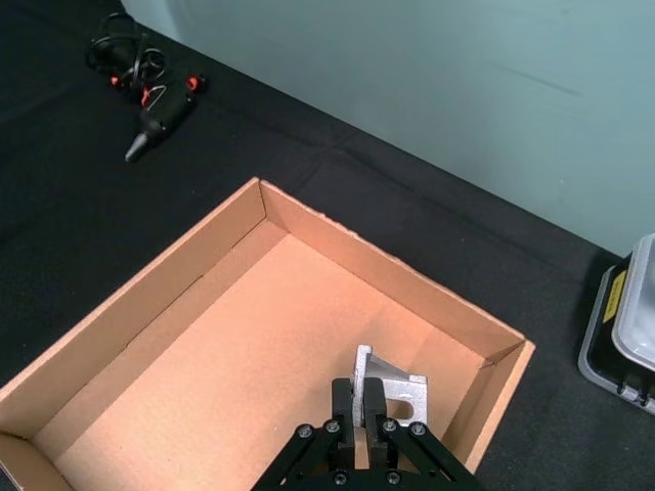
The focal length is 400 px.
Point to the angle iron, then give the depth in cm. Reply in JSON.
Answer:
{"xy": [391, 393], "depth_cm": 16.0}

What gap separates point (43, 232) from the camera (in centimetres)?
30.0

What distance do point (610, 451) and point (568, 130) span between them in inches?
17.03

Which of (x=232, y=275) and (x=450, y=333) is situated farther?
(x=232, y=275)

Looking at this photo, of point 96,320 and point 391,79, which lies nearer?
point 96,320

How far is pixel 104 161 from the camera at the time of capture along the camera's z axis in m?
0.34

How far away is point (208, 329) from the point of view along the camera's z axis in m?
0.26

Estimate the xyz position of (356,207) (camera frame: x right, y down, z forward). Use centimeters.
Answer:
(2.4, -3.1, 31.8)

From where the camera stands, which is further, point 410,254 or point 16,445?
point 410,254

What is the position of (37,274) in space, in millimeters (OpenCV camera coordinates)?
(-202, 20, 279)

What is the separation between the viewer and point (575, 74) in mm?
473

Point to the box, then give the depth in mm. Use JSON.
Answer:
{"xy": [155, 297], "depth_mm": 249}

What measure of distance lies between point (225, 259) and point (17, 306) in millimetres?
138

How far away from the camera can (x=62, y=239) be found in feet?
0.97

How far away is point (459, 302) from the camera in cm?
22.9

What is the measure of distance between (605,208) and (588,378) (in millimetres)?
426

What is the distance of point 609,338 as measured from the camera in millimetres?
222

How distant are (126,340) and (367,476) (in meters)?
0.19

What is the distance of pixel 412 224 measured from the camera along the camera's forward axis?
30.8 cm
